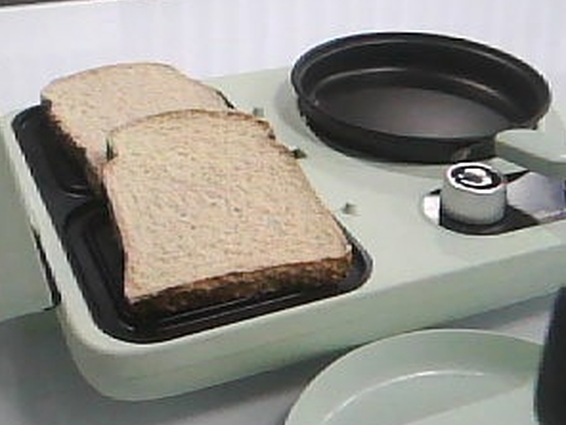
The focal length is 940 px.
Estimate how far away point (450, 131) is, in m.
0.591
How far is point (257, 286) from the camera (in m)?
0.425
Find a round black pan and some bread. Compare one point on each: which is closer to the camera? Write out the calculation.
Round black pan: pixel (404, 98), depth: about 63.7 cm
Bread: pixel (220, 219), depth: about 45.5 cm
Depths: 45.5 < 63.7
Closer to the camera: bread
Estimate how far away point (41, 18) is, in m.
0.904
